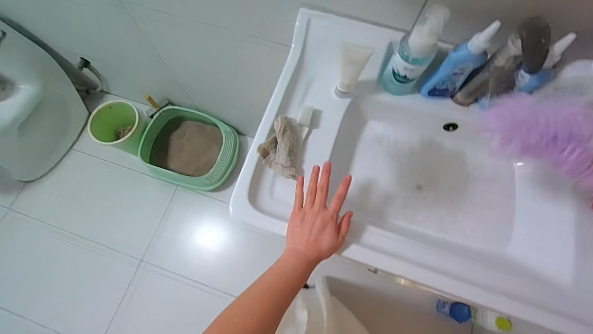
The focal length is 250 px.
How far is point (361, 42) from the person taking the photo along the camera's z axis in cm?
54.3

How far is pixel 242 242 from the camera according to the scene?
149.0 cm

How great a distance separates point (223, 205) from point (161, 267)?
43.3cm

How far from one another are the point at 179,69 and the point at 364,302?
53.24 inches

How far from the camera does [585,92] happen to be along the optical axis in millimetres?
442

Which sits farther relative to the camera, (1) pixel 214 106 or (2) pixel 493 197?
(1) pixel 214 106

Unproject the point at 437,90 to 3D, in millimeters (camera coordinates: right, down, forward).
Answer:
(305, -165, 541)

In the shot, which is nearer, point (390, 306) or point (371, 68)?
point (371, 68)

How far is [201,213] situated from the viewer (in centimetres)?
132.7

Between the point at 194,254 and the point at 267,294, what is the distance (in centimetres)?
120.1

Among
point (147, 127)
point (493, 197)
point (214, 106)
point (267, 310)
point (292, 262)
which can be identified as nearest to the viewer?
point (267, 310)

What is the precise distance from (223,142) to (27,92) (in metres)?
0.77

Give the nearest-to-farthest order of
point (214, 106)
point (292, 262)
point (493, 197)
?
1. point (292, 262)
2. point (493, 197)
3. point (214, 106)

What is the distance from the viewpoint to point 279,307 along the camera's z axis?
0.34 meters

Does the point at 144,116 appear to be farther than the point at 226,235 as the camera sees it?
No

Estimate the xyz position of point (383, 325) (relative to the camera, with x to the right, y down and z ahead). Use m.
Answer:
(0.413, 0.749, 1.183)

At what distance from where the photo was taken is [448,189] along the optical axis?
0.58 m

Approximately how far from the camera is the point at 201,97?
4.125 feet

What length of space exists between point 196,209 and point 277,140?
0.97 meters

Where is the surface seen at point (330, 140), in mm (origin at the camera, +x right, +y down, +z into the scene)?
(75, -59, 547)

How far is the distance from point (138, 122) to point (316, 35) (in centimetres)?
100.4

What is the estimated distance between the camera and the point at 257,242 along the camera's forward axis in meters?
1.52

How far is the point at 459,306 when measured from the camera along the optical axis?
3.658 ft
